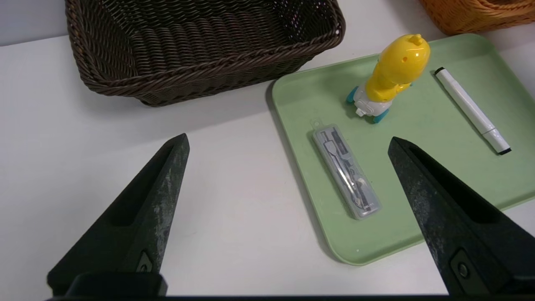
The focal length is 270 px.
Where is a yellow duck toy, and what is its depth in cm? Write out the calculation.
Pixel: (403, 59)
Opposite edges: (357, 114), (423, 38)
Apparent size = sqrt((423 - 357)**2 + (114 - 38)**2) = 101 px
Real size ~ 11.6 cm
Depth = focal length * real size / apparent size = 270 * 11.6 / 101 = 31.0 cm
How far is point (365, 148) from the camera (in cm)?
36.9
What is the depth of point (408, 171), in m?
0.105
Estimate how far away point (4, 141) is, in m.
0.343
